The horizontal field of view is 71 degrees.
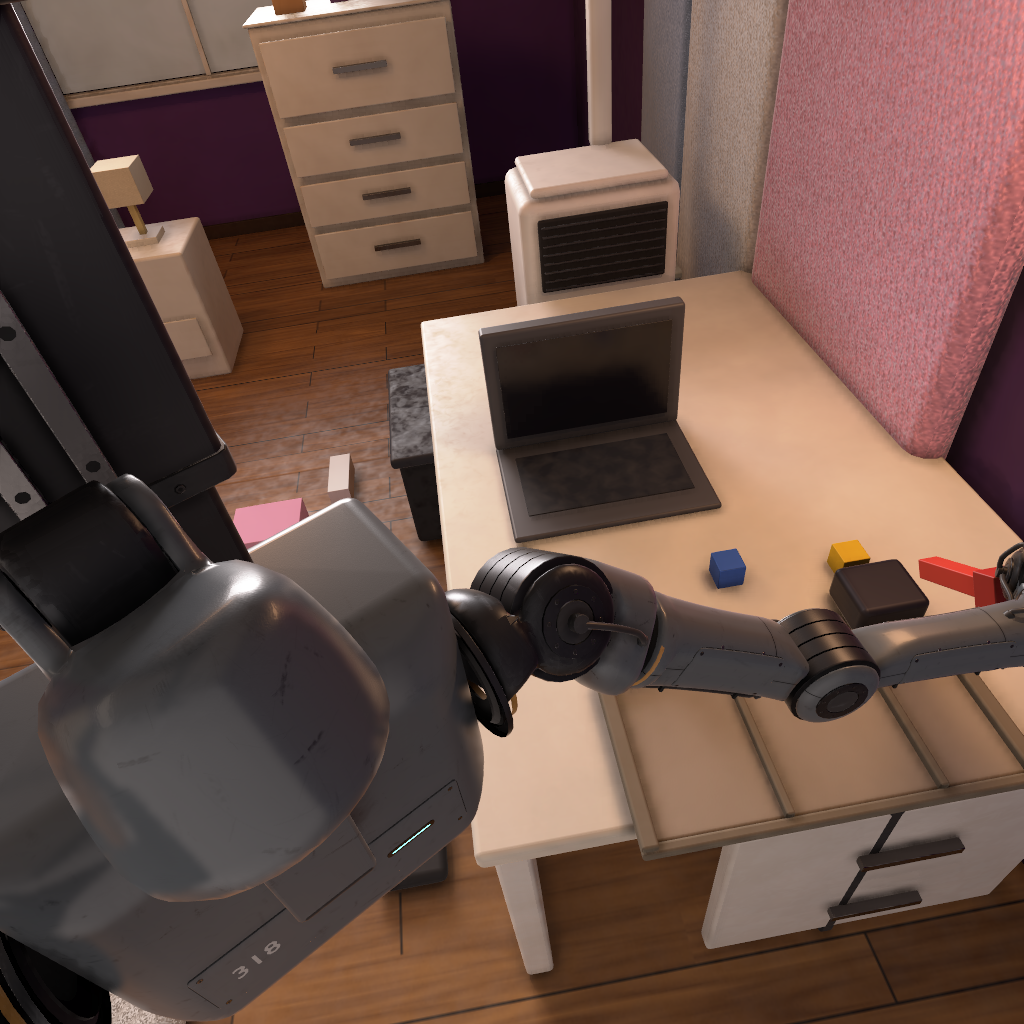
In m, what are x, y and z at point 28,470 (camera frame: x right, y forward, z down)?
(-0.192, 0.283, -0.016)

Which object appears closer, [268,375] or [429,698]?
[429,698]

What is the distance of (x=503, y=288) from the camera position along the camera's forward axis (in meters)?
3.931

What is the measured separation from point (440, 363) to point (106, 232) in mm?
1802

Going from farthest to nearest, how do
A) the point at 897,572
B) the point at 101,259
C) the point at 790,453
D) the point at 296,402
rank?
1. the point at 296,402
2. the point at 790,453
3. the point at 897,572
4. the point at 101,259

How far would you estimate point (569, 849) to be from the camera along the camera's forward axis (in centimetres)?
104.2

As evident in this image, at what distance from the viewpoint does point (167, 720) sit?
0.161m

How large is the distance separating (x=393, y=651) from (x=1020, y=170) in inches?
50.92

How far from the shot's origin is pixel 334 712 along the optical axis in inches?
7.42

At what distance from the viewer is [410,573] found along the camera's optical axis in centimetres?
50.5

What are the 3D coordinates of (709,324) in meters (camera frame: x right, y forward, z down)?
(0.565, 2.040, -0.536)

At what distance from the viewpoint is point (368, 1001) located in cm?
153.0

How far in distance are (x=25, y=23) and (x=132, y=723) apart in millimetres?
5286

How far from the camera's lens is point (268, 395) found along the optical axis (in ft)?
11.032

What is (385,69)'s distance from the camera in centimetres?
344.6

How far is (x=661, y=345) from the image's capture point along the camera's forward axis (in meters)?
1.547

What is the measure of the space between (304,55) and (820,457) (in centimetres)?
317.5

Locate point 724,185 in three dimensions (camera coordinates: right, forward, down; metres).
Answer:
(0.679, 2.278, -1.043)

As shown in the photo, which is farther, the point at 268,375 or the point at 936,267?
the point at 268,375

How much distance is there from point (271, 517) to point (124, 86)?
359.3 centimetres

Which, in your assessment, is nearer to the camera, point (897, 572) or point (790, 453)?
point (897, 572)

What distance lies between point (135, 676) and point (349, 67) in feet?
12.962

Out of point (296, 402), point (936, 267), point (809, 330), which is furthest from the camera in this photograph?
point (296, 402)
